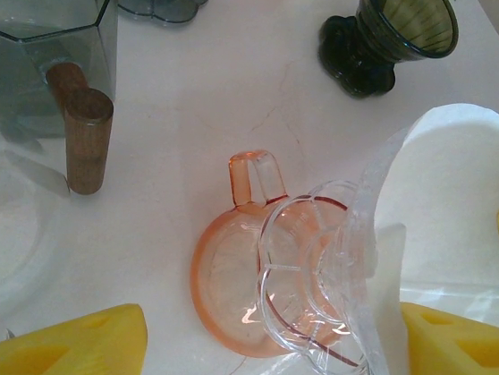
The straight-line distance between the gripper tips and the orange cup near column 218, row 280 is 15.6 cm.
The straight-line distance between the gripper tips and the dripper near column 317, row 271 is 7.4 cm.
